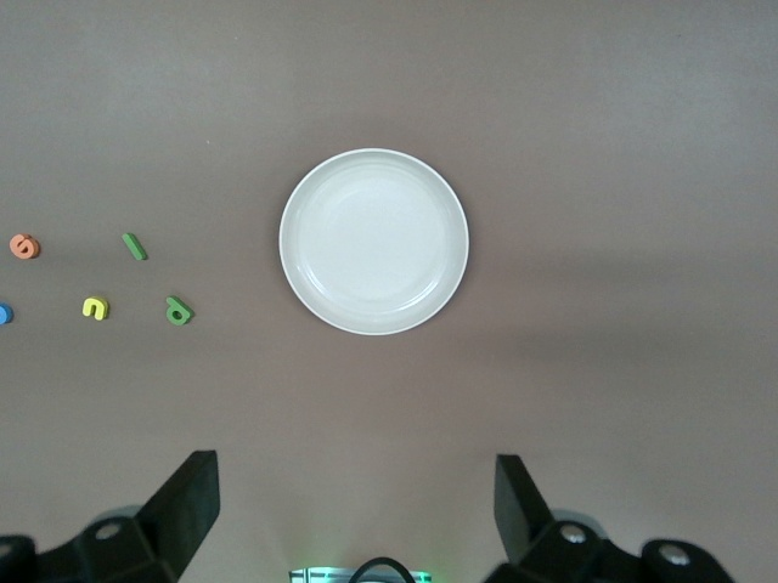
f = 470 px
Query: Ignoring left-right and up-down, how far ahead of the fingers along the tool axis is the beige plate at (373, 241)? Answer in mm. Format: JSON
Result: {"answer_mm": 362}
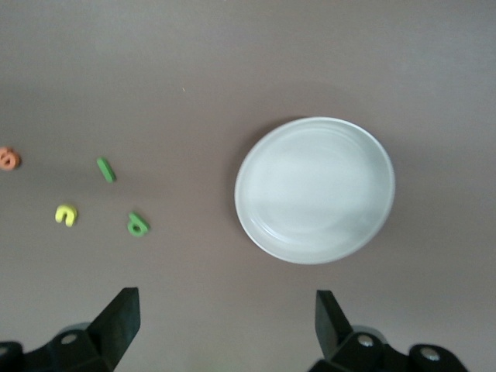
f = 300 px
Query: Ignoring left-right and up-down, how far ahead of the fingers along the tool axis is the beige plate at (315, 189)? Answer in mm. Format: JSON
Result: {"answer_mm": 237}
